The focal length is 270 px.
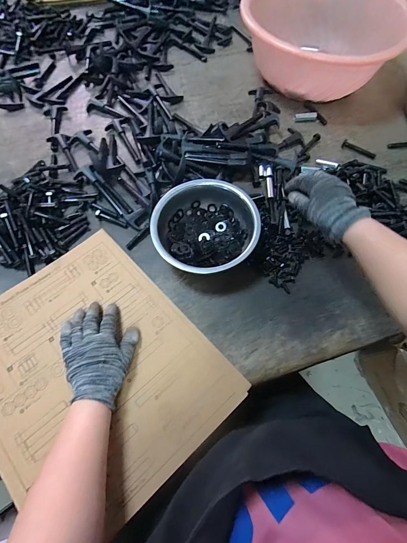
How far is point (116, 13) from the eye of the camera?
0.86 meters

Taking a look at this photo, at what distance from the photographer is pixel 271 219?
0.52 meters

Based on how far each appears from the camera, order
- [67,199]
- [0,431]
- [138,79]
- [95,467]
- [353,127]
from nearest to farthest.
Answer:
[95,467] → [0,431] → [67,199] → [353,127] → [138,79]

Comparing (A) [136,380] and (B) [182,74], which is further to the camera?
(B) [182,74]

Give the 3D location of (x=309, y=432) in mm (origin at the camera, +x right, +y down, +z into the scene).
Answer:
(100, 152, 250)

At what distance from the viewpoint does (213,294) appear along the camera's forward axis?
0.47 m

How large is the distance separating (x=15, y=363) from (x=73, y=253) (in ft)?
0.65

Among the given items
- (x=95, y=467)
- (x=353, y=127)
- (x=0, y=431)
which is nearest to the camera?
(x=95, y=467)

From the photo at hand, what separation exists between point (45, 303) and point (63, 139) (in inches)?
14.84

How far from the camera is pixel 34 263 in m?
0.49

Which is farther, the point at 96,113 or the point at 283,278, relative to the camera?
the point at 96,113

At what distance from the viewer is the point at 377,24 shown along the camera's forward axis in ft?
2.22

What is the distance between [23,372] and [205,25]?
3.243ft

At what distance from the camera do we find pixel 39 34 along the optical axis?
0.78 m

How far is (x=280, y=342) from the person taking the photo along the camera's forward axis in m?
0.43

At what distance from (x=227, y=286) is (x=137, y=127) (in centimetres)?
41.2

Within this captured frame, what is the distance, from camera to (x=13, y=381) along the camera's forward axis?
401mm

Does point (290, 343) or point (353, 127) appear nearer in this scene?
point (290, 343)

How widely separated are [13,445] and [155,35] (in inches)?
39.47

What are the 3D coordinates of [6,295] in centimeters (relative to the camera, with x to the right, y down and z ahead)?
(-32.4, 4.1, 46.1)

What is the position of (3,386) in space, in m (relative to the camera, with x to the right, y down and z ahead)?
(-0.286, 0.166, 0.397)

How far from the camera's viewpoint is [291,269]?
0.48m

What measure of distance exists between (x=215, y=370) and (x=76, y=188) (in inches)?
17.96
